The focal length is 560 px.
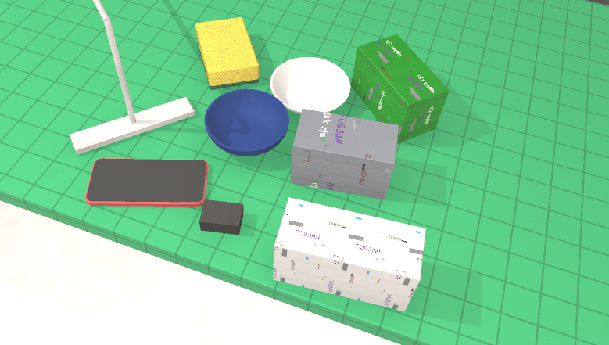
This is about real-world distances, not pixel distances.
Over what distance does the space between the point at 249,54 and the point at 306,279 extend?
351mm

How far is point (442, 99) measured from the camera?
73.0 cm

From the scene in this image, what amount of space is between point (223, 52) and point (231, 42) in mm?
23

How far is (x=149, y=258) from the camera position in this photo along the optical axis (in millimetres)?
1373

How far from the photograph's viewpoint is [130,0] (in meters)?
0.912

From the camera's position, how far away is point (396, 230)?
58.6 cm

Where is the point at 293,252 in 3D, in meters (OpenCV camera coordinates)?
(-0.011, 0.081, 0.568)

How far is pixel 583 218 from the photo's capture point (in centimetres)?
70.5

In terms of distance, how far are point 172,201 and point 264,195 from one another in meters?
0.111

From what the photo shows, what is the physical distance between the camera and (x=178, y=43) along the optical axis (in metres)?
0.856

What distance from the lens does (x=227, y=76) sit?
78.7 centimetres

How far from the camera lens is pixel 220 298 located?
132.2 cm

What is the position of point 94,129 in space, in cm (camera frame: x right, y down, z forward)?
(-27.3, -5.6, 72.7)

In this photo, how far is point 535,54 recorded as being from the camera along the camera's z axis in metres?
0.894

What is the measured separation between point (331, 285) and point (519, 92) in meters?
0.443

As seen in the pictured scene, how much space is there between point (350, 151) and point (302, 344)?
2.439ft

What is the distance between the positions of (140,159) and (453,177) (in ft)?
1.315

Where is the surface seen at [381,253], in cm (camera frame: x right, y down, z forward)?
(7.7, 8.2, 56.8)

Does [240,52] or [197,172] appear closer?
[197,172]
